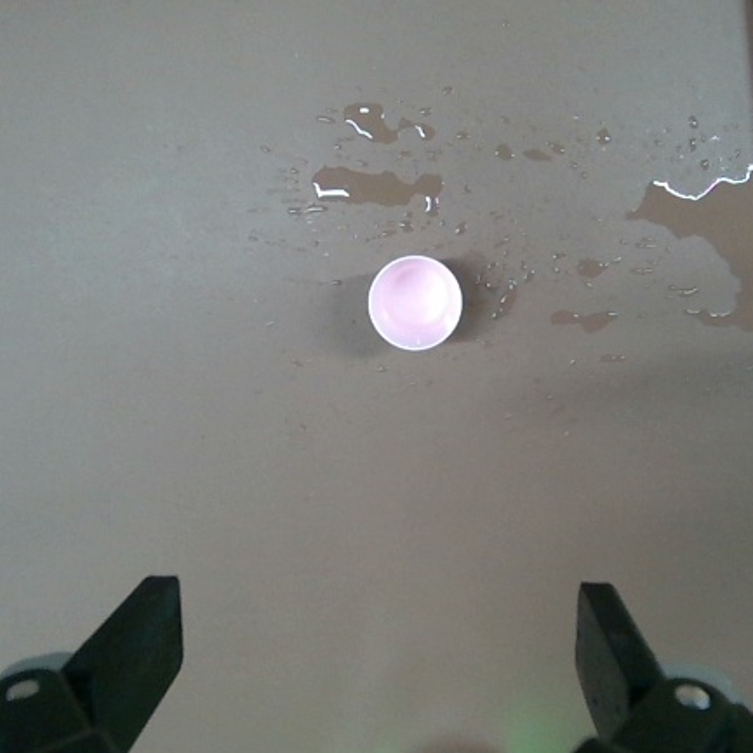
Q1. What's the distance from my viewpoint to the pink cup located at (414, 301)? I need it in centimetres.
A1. In this image, the depth of the pink cup located at (414, 301) is roughly 59.1 cm.

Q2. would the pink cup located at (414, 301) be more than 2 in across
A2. yes

